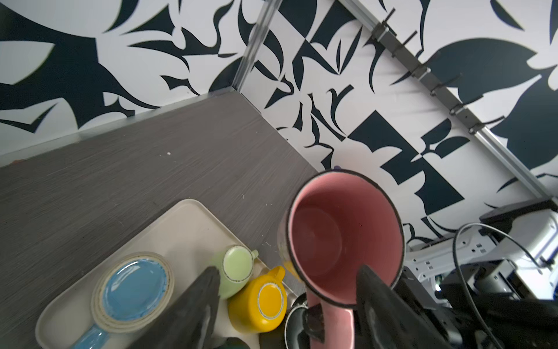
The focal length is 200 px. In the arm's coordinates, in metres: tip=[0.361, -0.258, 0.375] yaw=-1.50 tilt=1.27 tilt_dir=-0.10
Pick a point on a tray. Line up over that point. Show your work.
Tray: pixel (186, 218)
Spot straight below the gripper: (175, 339)
Offset right in the image ≈ -0.048 m, after correcting for the viewing angle (in raw pixels, the point is right of the landing spot)
Offset up in the image ≈ 0.192 m
Image right, in the arm's axes = (cos(yaw), sin(yaw)) = (cos(-1.50), sin(-1.50)) = (0.071, -0.997)
Image up, in the arm's axes = (-sin(yaw), cos(yaw)) = (0.997, 0.071)
Move = offset right · image right + offset up · image up = -0.048 · (0.071, -0.997) + 0.192 · (0.997, 0.071) = (0.188, 0.061) m
Goal = tip + move = (0.361, -0.258) + (0.188, 0.061) = (0.549, -0.197) m
Length of the move = √(0.188² + 0.061²) = 0.198 m
Lined up before the move (within 0.02 m)? 0.198 ≥ 0.02, so no
